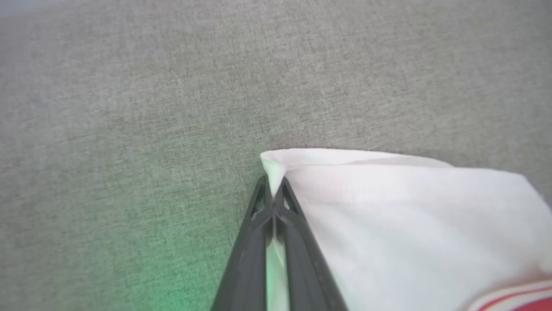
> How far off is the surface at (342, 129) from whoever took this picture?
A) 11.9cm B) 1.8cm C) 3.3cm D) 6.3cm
A) 11.9cm
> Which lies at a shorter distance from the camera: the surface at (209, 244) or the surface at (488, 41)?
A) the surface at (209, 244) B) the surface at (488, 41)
A) the surface at (209, 244)
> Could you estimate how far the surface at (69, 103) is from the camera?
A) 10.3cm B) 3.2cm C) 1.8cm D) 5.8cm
A) 10.3cm
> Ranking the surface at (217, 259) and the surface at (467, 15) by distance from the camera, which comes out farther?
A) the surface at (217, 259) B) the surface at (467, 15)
B) the surface at (467, 15)
